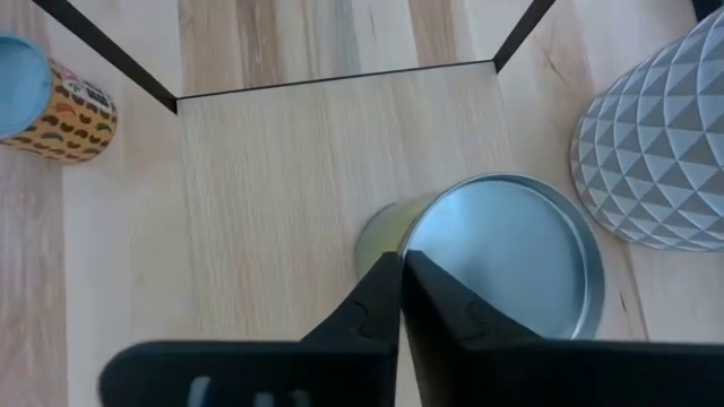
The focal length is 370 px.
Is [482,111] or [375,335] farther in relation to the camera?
[482,111]

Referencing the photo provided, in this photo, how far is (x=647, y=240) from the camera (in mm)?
240

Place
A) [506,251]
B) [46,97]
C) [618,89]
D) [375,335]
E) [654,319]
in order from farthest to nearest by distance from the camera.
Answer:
1. [654,319]
2. [618,89]
3. [46,97]
4. [506,251]
5. [375,335]

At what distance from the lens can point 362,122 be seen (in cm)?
22.5

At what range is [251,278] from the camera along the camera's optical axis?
212 mm

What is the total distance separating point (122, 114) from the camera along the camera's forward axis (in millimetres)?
266

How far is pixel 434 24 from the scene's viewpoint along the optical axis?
11.17 inches

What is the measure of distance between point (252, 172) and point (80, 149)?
12.9cm

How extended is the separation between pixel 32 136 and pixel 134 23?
0.12 m

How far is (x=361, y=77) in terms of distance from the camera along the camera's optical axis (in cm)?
22.9

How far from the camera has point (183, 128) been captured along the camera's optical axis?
221 millimetres

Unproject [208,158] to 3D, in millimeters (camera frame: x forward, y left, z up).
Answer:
(219, 94, 28)

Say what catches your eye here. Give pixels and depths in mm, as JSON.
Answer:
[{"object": "can", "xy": [510, 254], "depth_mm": 123}, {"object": "pot", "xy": [663, 158], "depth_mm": 189}, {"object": "shelf board", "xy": [260, 193], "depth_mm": 218}]

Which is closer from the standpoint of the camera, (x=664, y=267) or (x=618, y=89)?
(x=618, y=89)

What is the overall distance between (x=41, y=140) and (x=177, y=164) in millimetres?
74

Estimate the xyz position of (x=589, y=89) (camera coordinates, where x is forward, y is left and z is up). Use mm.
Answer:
(281, -171, 89)

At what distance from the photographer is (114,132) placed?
264mm

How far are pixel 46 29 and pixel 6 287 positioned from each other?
7.42 inches
